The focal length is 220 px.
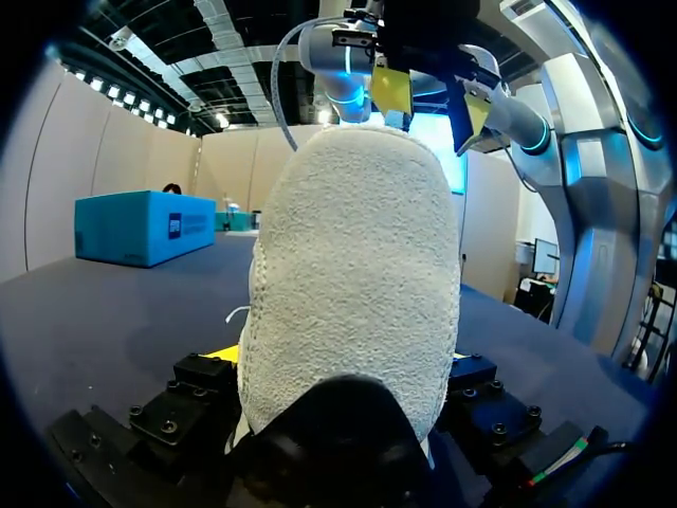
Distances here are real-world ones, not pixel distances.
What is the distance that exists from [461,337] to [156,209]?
0.51m

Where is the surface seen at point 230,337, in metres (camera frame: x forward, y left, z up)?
(0.169, 0.091, -0.067)

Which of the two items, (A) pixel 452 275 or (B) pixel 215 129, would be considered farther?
(B) pixel 215 129

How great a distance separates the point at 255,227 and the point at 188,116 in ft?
16.35

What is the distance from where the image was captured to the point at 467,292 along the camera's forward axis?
1.221 ft

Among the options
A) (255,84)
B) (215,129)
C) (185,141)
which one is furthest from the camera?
(215,129)

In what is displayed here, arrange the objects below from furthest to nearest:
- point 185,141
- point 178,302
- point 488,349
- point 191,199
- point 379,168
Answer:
1. point 185,141
2. point 191,199
3. point 178,302
4. point 488,349
5. point 379,168

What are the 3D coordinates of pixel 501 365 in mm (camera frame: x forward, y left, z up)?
(142, -148, -95)

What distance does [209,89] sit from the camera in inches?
129.91

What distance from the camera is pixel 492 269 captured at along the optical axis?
7.191ft

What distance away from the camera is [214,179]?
2.24 meters

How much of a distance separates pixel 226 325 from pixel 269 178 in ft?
7.58

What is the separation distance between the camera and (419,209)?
5.4 cm

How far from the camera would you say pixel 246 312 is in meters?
0.22

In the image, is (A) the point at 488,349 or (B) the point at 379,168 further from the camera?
(A) the point at 488,349

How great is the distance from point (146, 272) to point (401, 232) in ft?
1.34

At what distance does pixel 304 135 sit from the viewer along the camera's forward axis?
6.916 feet

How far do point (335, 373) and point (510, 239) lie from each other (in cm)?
296.6

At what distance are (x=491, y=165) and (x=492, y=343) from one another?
271.3 centimetres

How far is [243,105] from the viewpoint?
4029mm

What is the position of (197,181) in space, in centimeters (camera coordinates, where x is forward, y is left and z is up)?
(225.3, 171.3, 95.8)

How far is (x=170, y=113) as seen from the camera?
135.55 inches

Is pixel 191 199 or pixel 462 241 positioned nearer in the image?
pixel 191 199
